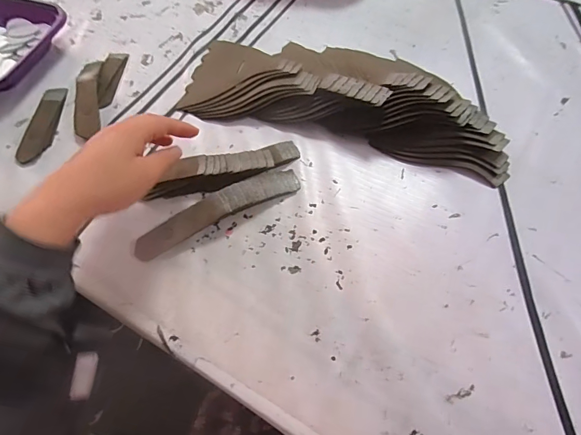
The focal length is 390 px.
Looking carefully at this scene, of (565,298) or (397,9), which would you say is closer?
(565,298)

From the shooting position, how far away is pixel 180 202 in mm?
444

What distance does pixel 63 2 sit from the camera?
2.169 feet

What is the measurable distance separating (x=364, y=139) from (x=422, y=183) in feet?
0.28

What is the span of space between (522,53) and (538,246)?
0.30 meters

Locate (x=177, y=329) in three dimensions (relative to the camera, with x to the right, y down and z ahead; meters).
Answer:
(-0.109, 0.108, 0.372)

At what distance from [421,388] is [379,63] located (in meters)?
0.40

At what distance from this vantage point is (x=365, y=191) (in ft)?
1.44

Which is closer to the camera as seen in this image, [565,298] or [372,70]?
[565,298]

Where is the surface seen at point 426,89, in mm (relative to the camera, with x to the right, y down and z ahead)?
(150, -141, 428)

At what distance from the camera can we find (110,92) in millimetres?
534

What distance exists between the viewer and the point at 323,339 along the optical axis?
0.36 m

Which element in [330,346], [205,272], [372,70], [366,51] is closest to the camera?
[330,346]

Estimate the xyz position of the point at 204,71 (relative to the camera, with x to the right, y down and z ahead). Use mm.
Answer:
(-121, -206, 545)

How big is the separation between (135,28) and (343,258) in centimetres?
50.7

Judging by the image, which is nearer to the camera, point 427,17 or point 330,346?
point 330,346

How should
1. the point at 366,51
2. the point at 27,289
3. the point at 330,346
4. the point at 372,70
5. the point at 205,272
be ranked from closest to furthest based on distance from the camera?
the point at 27,289, the point at 330,346, the point at 205,272, the point at 372,70, the point at 366,51

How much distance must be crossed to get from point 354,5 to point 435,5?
0.12m

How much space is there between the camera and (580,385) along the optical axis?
1.092ft

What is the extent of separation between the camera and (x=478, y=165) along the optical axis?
0.43 meters

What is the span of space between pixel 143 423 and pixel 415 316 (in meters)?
0.98

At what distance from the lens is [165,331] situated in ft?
1.22

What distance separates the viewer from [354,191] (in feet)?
1.44
